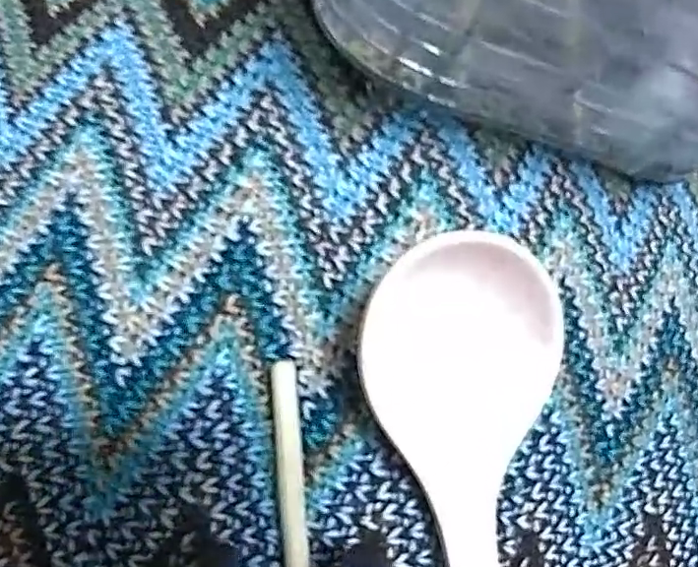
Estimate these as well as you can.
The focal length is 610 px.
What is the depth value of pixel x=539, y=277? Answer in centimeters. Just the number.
14.0

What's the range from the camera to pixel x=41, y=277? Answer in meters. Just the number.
0.135

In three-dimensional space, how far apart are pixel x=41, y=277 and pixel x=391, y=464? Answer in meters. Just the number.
0.098

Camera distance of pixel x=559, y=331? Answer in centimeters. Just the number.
14.5

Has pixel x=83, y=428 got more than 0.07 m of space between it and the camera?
Yes

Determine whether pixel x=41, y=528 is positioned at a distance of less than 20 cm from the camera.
Yes

